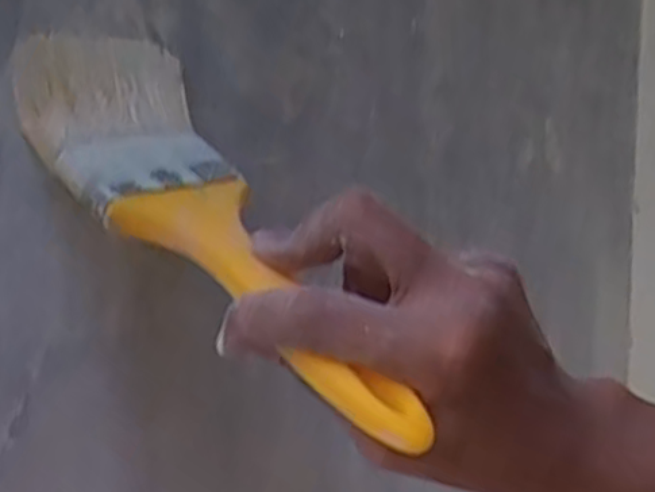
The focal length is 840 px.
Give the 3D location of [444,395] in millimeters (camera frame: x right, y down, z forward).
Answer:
(35, 45, 249)

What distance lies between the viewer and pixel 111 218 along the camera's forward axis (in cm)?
29.0

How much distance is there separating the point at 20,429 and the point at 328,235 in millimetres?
144

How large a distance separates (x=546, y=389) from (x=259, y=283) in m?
0.100

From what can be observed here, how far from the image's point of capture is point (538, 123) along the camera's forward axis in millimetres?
671

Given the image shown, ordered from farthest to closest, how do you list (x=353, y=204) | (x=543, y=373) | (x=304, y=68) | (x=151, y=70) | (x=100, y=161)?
(x=304, y=68) → (x=151, y=70) → (x=100, y=161) → (x=543, y=373) → (x=353, y=204)

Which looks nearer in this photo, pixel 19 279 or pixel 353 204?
pixel 353 204

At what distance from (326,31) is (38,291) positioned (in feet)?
0.708

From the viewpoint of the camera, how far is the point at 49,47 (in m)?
0.319

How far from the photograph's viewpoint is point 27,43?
315mm

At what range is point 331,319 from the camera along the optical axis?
245 millimetres

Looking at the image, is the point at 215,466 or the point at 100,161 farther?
the point at 215,466

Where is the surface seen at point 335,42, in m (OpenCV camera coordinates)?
(0.005, -0.111, 0.460)

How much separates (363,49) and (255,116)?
0.100m

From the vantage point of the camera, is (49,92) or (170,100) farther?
(170,100)

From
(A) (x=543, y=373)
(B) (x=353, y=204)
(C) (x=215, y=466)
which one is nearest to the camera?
(B) (x=353, y=204)

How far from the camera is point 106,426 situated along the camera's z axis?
0.342 meters

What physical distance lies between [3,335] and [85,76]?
0.332ft

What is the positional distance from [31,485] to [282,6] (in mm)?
252

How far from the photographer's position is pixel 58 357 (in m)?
0.328

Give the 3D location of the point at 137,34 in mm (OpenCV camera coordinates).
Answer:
(-79, -87, 352)

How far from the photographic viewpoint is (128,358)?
354 mm

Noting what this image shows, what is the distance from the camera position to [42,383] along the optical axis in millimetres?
321
